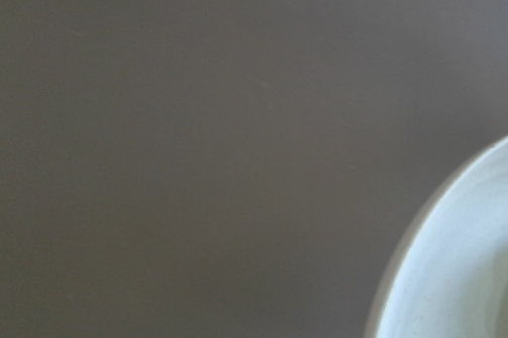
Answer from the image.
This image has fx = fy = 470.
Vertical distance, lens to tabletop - 24.5 cm
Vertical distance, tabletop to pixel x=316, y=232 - 0.0 cm
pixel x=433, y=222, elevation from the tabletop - 8.7 cm
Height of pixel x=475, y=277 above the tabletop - 8.0 cm
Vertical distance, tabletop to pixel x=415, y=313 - 9.0 cm
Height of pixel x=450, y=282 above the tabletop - 8.4 cm
